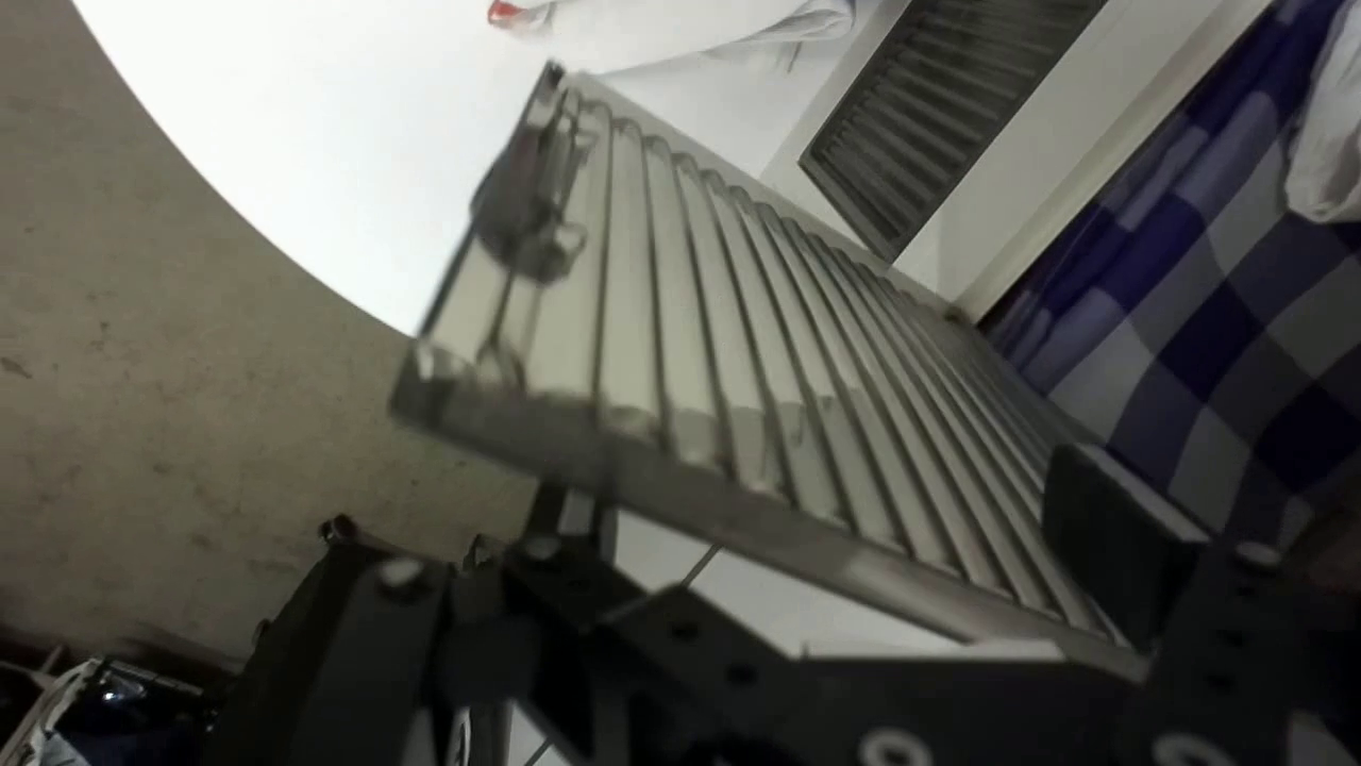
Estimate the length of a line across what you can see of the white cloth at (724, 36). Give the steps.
Physical size ~ 20.7 cm
Edges: (523, 36), (839, 36)
Apparent size = 839 - 523 = 316 px
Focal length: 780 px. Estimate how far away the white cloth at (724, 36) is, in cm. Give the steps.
Distance from the camera = focal length * physical size / apparent size = 780 * 20.7 / 316 = 51.1 cm
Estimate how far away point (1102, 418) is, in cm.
32.6
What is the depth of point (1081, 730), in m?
0.09
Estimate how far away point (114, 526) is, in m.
1.69
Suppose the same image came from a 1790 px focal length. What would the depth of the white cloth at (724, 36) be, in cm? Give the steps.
Distance from the camera = focal length * physical size / apparent size = 1790 * 20.7 / 316 = 117.3 cm
